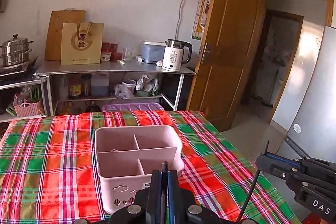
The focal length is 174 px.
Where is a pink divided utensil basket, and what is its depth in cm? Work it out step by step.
Location: (136, 156)
Edges: (98, 171), (182, 161)
Apparent span = √((182 − 98)² + (171 − 161)²) = 85 px
True span ≈ 15.3 cm
Distance = focal length × true span / apparent span = 174 × 15.3 / 85 = 31.3 cm
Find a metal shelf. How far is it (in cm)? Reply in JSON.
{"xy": [117, 71], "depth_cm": 107.7}
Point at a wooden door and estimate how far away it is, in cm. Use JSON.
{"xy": [232, 40], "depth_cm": 136.0}
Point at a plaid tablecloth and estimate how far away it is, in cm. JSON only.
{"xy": [41, 187], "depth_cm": 30.1}
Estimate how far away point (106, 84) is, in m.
1.410
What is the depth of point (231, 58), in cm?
147.9
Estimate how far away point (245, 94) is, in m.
3.086
